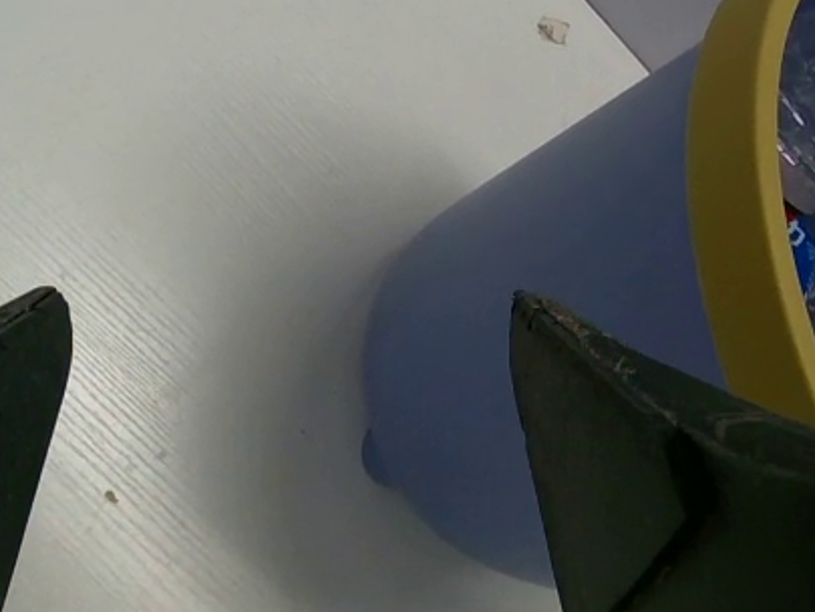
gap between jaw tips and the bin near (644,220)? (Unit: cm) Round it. Around 13 cm.
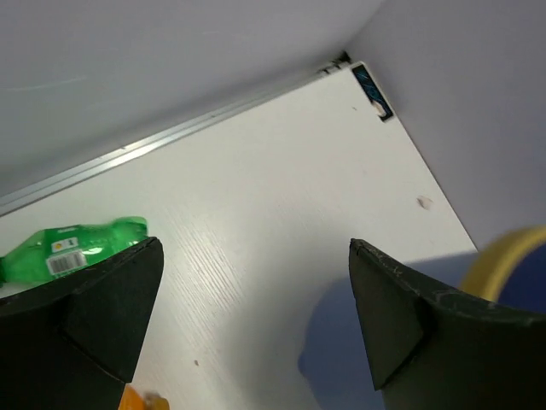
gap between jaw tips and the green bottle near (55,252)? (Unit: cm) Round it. Around 26 cm.
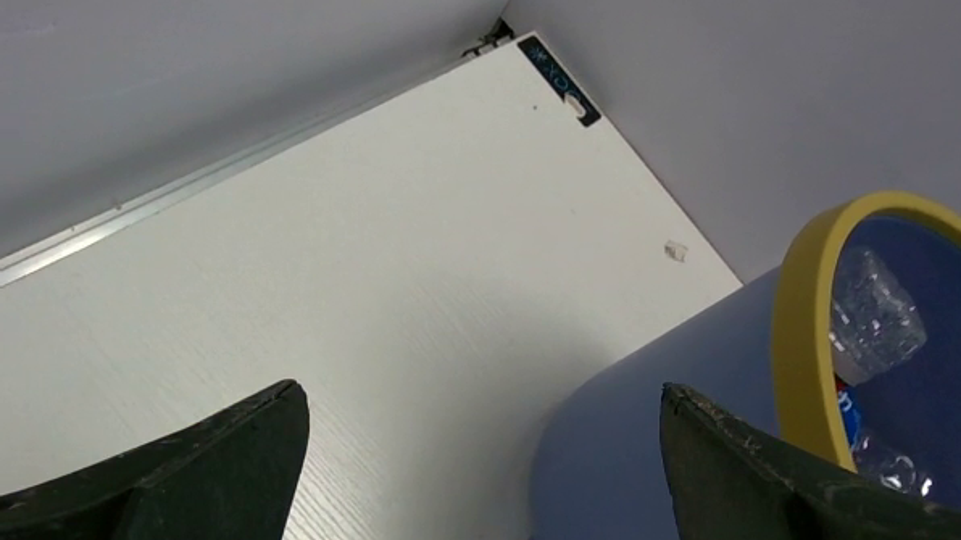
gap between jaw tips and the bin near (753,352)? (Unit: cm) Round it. Around 16 cm.
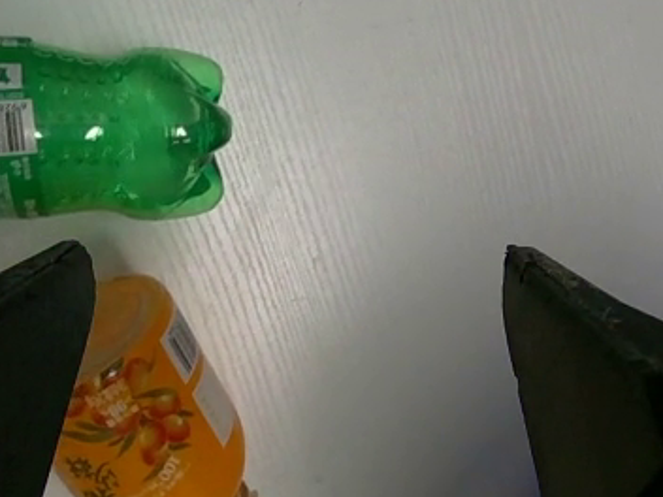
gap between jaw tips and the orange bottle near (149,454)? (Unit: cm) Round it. Around 12 cm.
